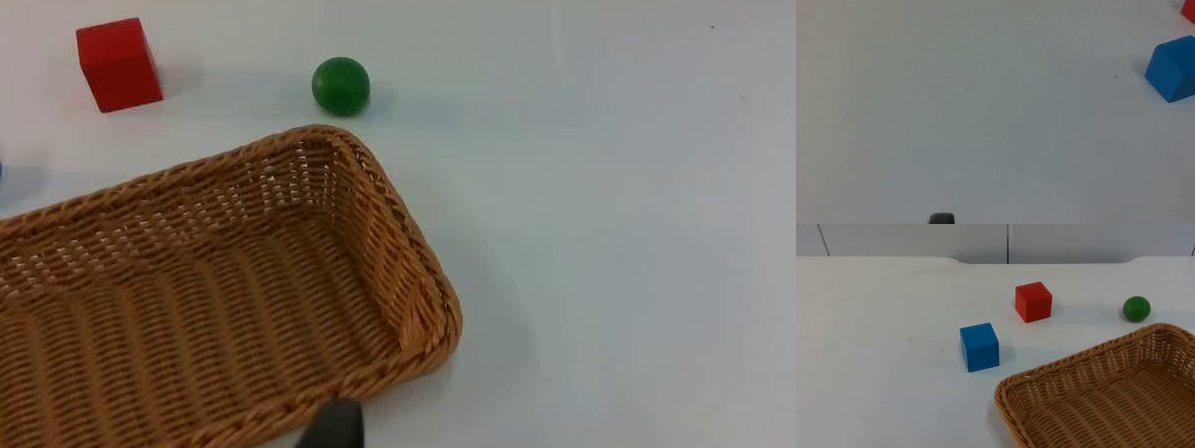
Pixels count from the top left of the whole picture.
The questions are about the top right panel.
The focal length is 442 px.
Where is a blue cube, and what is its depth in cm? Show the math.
Position in the image: (1175, 68)
Endpoints: (1170, 41), (1170, 102)
Apparent size = 102 - 41 = 61 px
Actual size ≈ 6.9 cm
Depth = focal length × actual size / apparent size = 442 × 6.9 / 61 = 50.0 cm
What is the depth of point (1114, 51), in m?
0.582
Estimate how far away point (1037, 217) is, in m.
0.429
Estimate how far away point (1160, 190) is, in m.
0.445
